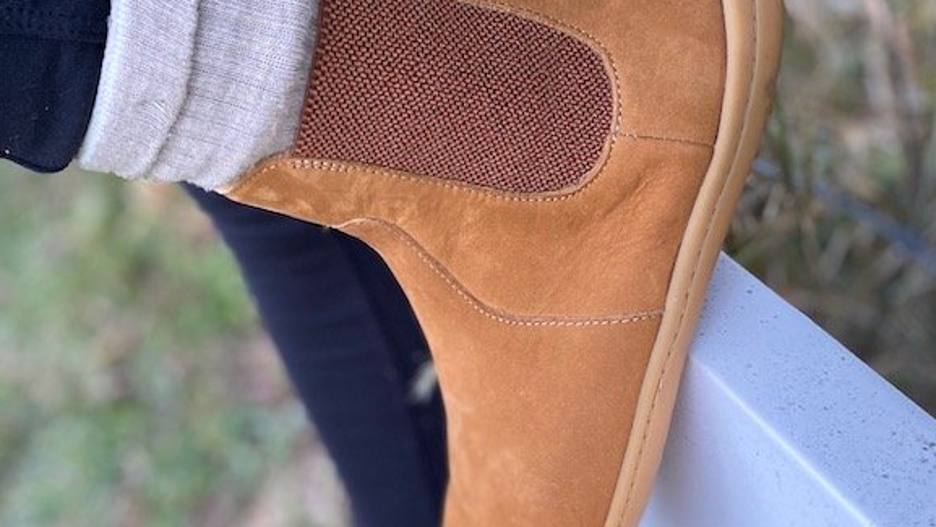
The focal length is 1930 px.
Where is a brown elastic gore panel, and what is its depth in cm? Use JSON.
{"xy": [451, 88], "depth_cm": 61.3}
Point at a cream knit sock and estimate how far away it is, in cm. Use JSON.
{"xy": [201, 23], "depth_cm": 57.5}
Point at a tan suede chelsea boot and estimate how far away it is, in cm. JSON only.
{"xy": [531, 192], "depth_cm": 63.3}
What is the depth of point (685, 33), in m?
0.616
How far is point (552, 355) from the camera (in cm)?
64.9
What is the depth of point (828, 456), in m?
0.564
